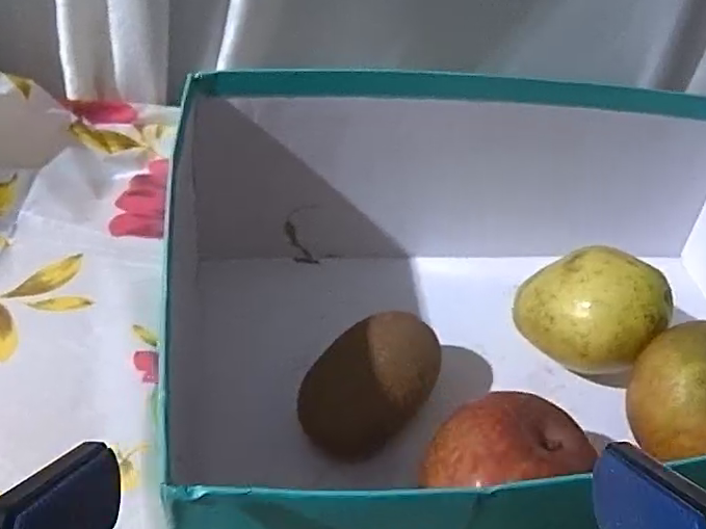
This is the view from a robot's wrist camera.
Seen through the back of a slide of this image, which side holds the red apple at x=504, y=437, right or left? Left
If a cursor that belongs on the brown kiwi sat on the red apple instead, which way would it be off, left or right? Right
